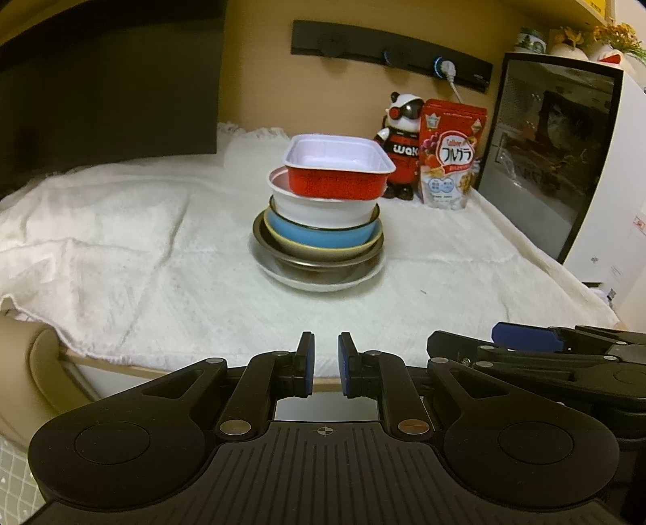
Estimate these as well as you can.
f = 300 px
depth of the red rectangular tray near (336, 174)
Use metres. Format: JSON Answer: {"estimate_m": 0.296}
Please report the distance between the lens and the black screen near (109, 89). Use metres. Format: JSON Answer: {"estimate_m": 0.440}
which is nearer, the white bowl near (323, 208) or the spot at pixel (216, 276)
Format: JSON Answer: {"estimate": "white bowl near (323, 208)"}
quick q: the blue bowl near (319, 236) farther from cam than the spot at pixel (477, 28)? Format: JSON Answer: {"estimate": false}
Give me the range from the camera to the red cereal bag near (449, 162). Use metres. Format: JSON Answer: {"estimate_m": 0.606}
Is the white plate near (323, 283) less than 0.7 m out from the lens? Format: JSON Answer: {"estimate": true}
